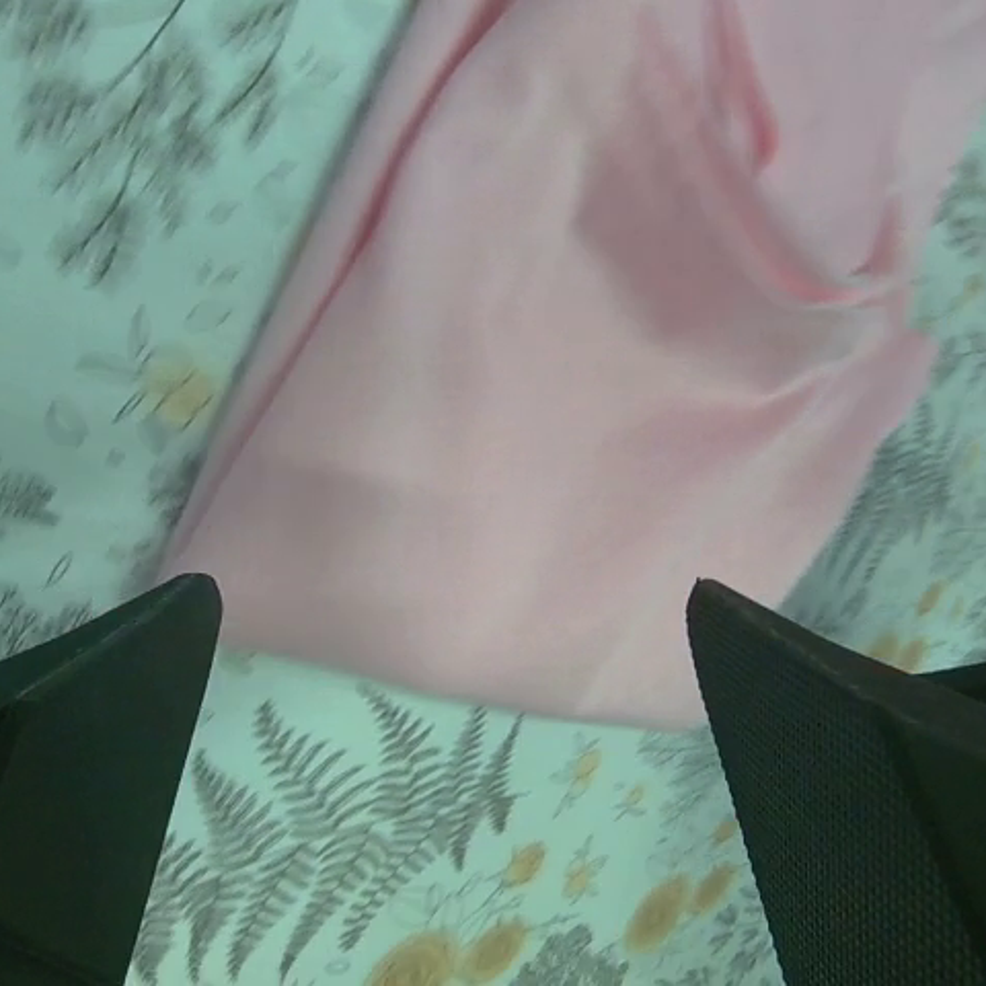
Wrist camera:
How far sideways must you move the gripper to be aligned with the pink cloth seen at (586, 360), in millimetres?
39 millimeters to the right
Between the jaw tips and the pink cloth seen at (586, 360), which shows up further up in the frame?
the pink cloth seen at (586, 360)
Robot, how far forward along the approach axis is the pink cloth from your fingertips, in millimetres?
99 millimeters
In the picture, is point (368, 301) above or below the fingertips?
above
